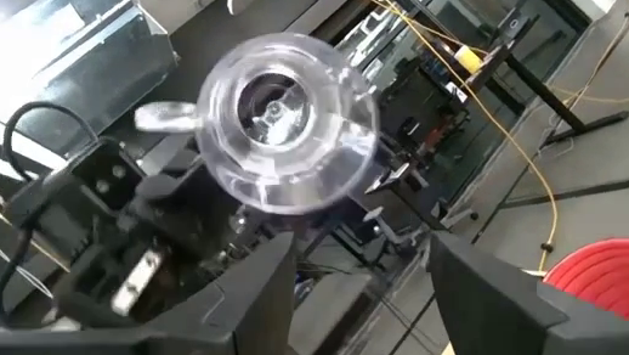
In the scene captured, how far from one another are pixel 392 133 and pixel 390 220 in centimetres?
118.2

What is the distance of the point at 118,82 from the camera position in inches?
107.50

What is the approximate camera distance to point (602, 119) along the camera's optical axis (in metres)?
2.880

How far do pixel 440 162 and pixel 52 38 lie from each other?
331.5cm

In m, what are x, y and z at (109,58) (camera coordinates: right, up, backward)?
(-1.312, 0.760, -2.566)

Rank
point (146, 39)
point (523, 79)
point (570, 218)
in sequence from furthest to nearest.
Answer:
point (523, 79)
point (146, 39)
point (570, 218)

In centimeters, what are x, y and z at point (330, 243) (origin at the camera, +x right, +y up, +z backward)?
(16.6, -65.2, -386.6)

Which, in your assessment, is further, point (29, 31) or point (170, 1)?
point (170, 1)

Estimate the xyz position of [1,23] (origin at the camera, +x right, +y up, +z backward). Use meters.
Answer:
(-1.528, 0.751, -1.971)

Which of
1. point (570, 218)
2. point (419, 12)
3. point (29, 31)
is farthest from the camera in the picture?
point (419, 12)

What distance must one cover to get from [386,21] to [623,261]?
165.93 inches

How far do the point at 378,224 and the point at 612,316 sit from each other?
3387mm

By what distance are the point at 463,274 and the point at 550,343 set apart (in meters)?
0.027

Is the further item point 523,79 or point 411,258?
point 411,258

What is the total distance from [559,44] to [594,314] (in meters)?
5.919

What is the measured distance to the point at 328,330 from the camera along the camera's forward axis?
103.0 cm

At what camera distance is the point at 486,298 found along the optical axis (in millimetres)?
74

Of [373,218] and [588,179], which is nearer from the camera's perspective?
[588,179]

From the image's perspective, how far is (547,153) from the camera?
3.302 metres

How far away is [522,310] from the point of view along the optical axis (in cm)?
6.3

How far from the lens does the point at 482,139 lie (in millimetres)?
4132

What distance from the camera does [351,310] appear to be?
41.21 inches

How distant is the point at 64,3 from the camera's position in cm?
214.5
